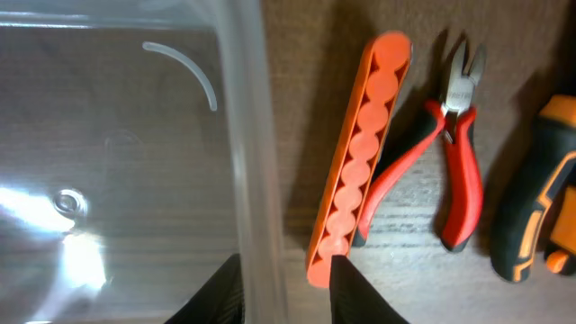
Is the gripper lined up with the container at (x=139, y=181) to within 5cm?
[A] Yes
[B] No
B
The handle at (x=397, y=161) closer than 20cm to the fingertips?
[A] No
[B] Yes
B
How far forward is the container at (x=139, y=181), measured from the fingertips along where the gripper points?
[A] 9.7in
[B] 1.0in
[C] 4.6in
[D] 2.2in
D
